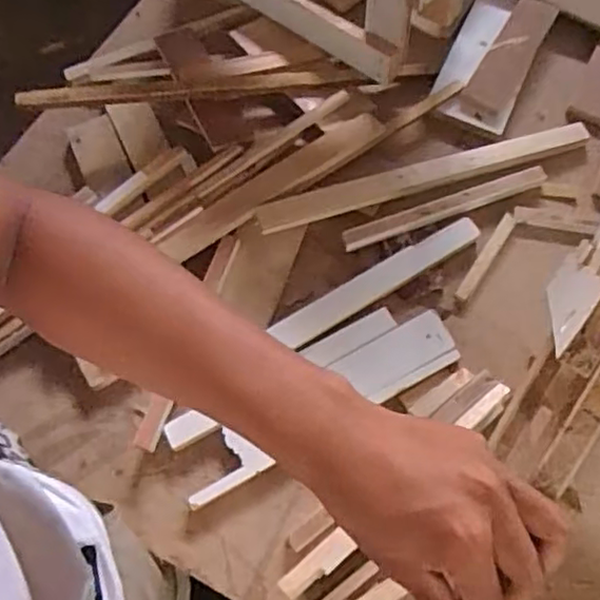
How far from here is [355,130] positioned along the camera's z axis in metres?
0.77

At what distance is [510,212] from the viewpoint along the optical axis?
0.74 meters

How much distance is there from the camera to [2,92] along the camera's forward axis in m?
1.95

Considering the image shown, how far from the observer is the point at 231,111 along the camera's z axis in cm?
79.0

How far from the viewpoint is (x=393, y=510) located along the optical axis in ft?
1.11

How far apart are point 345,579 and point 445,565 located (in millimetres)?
297

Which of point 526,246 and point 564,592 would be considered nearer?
point 564,592

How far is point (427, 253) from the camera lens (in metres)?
0.72

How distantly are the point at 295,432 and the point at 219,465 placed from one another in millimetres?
324

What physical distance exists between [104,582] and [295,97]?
0.54 metres

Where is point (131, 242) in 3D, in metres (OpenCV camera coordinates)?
(-0.103, -0.038, 0.416)

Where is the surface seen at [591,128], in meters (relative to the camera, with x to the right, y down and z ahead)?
(0.354, -0.211, 0.766)

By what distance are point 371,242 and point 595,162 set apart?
29.0 centimetres

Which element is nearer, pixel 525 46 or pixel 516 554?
pixel 516 554

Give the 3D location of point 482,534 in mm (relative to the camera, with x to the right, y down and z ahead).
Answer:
(88, 110, 322)

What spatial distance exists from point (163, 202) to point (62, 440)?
26.4 cm

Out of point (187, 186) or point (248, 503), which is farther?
point (187, 186)

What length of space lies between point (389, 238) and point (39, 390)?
0.40 m

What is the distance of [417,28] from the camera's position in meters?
0.81

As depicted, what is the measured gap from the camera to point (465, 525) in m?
0.32

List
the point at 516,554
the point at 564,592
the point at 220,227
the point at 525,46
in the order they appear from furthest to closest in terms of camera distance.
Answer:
the point at 525,46 > the point at 220,227 > the point at 564,592 > the point at 516,554

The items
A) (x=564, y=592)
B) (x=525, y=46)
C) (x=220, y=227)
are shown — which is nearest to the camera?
(x=564, y=592)

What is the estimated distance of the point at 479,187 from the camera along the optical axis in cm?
73.6
